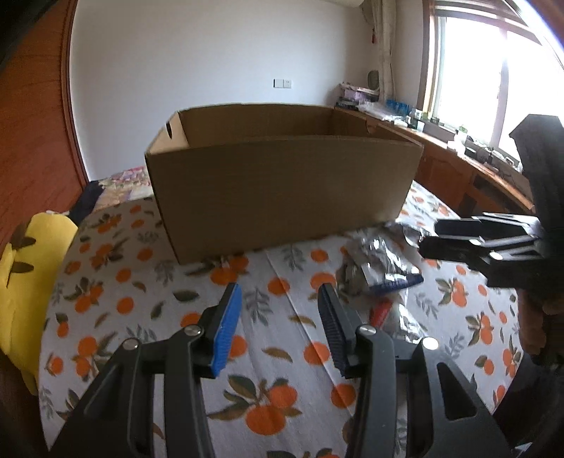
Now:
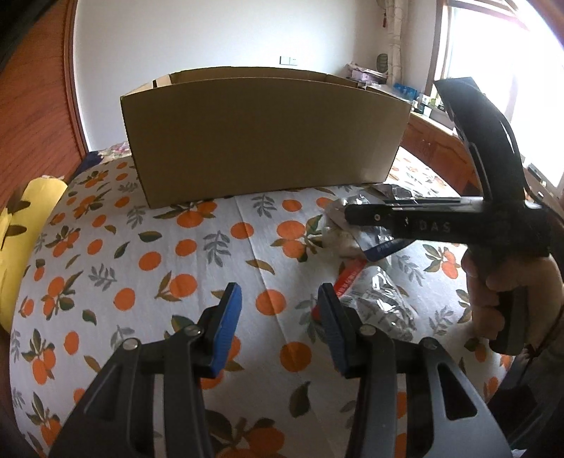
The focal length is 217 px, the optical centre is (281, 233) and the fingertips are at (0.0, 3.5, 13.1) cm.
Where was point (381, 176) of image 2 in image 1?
[393, 214]
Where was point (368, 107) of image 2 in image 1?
[383, 156]
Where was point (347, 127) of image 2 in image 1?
[366, 177]
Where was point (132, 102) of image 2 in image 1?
[159, 161]
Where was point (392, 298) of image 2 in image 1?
[415, 334]
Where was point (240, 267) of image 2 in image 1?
[285, 324]
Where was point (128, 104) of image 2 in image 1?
[154, 163]
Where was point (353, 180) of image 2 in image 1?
[368, 222]
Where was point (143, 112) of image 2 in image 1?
[172, 173]
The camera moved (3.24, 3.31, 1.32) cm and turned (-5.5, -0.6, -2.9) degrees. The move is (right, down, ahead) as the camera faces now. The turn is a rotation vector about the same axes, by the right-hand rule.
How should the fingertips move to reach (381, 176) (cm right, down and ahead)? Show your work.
Same point in image 1: (393, 214)
Lens distortion: too large to triangulate
Depth by eye ≈ 26.8 cm
Right of the camera ≈ 13.9 cm
Down from the camera ≈ -7.9 cm
From the fingertips = (right, down, depth) − fingertips = (13.9, -7.9, 26.8) − (0.0, 3.5, 13.1) = (13.9, -11.4, 13.7) cm
Between the fingers? no
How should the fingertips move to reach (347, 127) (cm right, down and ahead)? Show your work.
Same point in image 1: (366, 177)
Lens distortion: too large to triangulate
Depth by eye ≈ 19.6 cm
Right of the camera ≈ 6.8 cm
Down from the camera ≈ -10.9 cm
From the fingertips = (right, down, depth) − fingertips = (6.8, -10.9, 19.6) − (0.0, 3.5, 13.1) = (6.8, -14.4, 6.5) cm
Between the fingers? no
